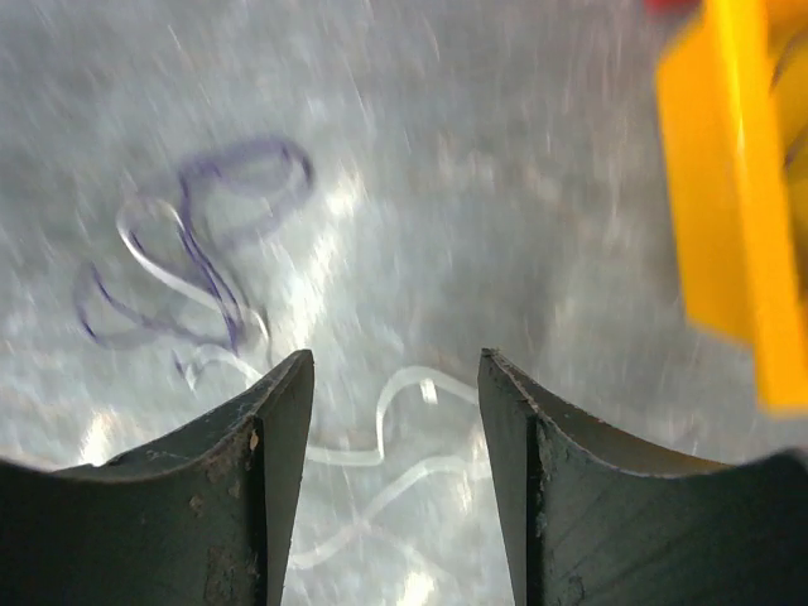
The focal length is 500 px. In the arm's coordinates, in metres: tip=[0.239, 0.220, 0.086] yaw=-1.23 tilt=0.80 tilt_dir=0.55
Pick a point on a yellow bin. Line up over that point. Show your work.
Yellow bin: pixel (734, 75)
Going straight down, the gripper lands at: (427, 328)
Offset right in the image ≈ 0.085 m
Offset up in the image ≈ 0.075 m
Image right, in the arm's axes = (cos(yaw), sin(yaw)) = (cos(-1.23), sin(-1.23)) = (0.334, -0.942)
Image up, in the arm's axes = (-sin(yaw), cos(yaw)) = (0.942, 0.334)
Move = offset right * image right + offset up * image up = 0.085 * (0.334, -0.942) + 0.075 * (0.942, 0.334) = (0.099, -0.055) m
Goal = tip + move = (0.239, 0.220) + (0.099, -0.055) = (0.338, 0.165) m
Length of the move = sqrt(0.099^2 + (-0.055)^2) = 0.113 m
Lined up before the move (within 0.02 m)? 0.113 >= 0.02, so no
